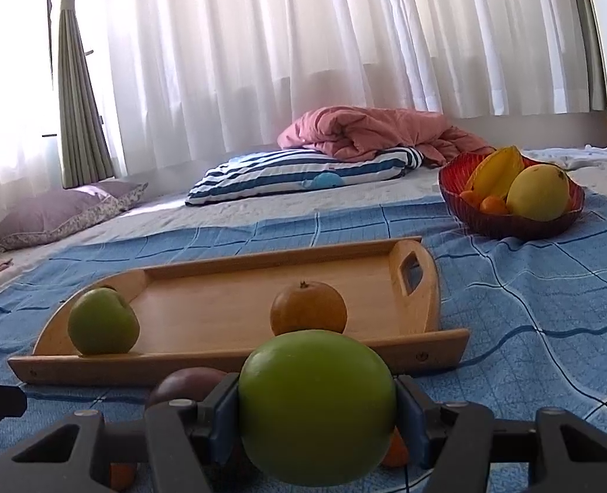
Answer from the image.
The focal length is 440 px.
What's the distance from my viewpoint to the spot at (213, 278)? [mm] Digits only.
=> 512
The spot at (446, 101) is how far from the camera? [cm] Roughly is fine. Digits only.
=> 165
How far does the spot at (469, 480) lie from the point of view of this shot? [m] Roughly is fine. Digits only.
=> 0.06
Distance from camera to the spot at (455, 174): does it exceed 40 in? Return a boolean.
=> False
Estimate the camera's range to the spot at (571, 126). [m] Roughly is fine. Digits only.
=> 1.59
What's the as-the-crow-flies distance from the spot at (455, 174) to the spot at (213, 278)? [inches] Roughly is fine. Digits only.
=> 15
